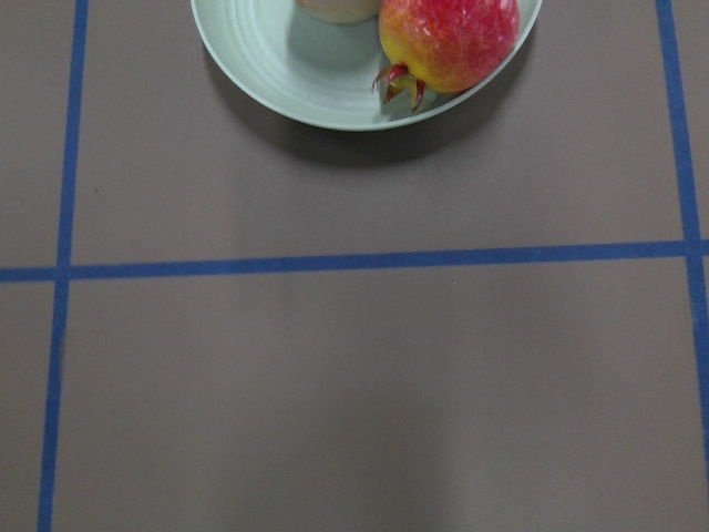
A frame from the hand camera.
camera to the spot at pixel [543, 174] distance pls
[A] 19.6 cm
[B] 32.7 cm
[C] 7.0 cm
[D] 11.7 cm
Answer: [B]
Say the depth of the spot at pixel [38, 466].
[A] 61.6 cm
[B] 17.9 cm
[C] 33.2 cm
Answer: [C]
i need the depth for the spot at pixel [439, 196]
[A] 33.1 cm
[B] 56.0 cm
Answer: [A]
